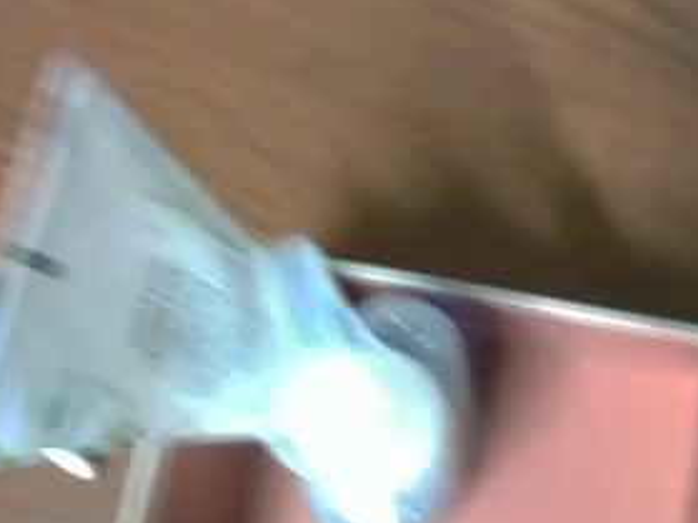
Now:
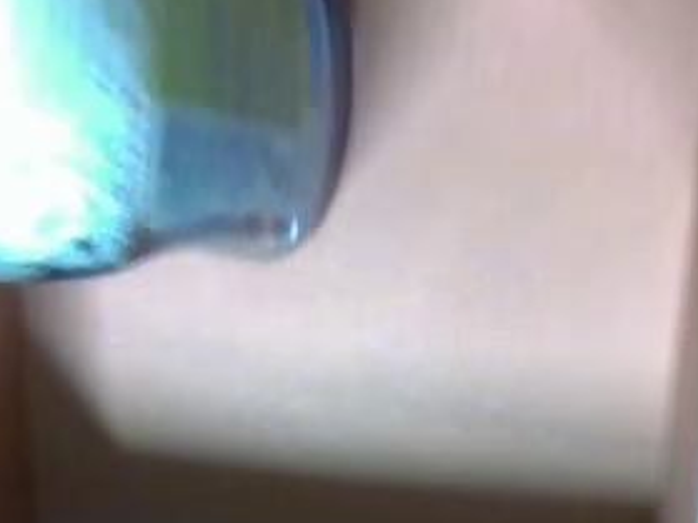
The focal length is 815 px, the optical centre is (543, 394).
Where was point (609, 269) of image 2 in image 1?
out of view
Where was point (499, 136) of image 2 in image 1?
[572, 494]
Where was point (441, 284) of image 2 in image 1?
out of view
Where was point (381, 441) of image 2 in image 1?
out of view
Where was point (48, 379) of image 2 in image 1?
out of view
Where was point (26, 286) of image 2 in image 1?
out of view
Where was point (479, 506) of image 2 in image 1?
out of view
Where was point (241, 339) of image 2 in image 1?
out of view
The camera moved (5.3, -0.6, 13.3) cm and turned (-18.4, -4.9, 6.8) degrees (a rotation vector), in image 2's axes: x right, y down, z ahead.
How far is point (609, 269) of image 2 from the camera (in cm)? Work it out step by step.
In image 1: out of view, so can't triangulate
Depth by eye ≈ 21.6 cm
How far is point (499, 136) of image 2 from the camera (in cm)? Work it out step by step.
In image 1: (572, 494)
Lens distortion: small
With the camera's turn undone = (572, 494) rotated by (18.4, 4.9, -6.8) degrees = (640, 221)
Disparity in x = 640 - 499 = 141 px
Pixels from centre = 640 - 543 = 97 px
Depth = (focal length × move right - pixels from centre × move ahead) / disparity = (815 × 5.3 - 97 × 13.3) / 141 = (4319.5 - 1290.1) / 141 = 3029.4 / 141 = 21.5 cm
